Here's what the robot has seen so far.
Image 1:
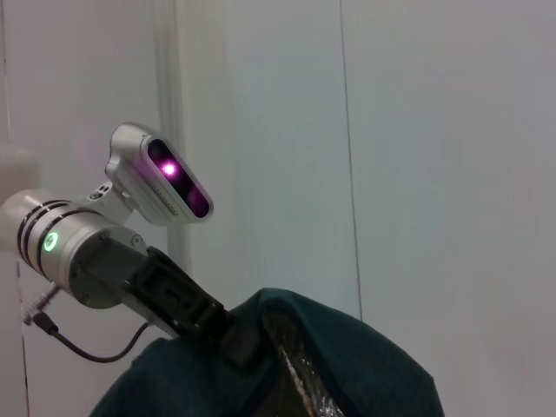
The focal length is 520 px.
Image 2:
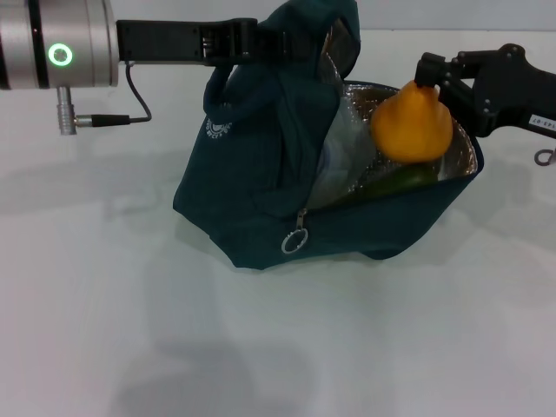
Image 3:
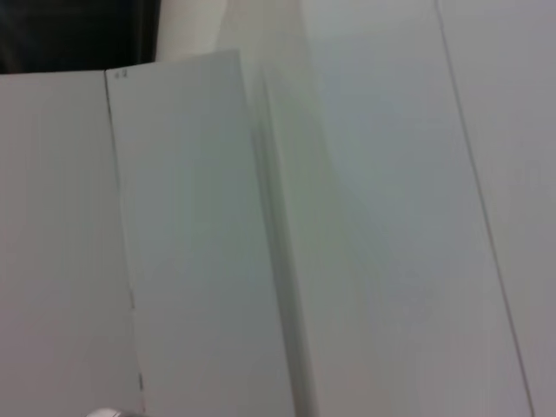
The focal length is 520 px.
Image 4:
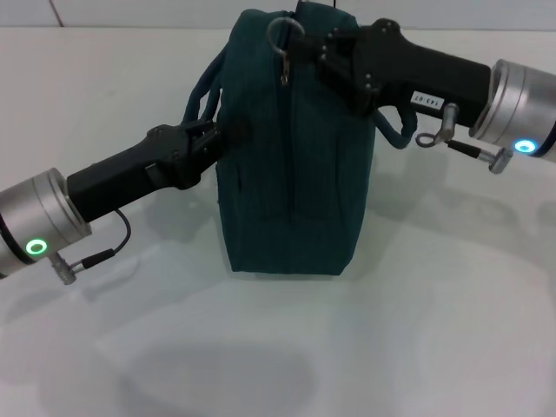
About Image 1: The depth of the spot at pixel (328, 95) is 71.8 cm.
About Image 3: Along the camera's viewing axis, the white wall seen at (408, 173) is 73.0 cm out.
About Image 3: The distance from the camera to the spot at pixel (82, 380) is 132.5 cm.
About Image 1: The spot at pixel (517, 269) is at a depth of 47.3 cm.
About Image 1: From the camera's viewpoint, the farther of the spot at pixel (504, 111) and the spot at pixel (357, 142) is the spot at pixel (357, 142).
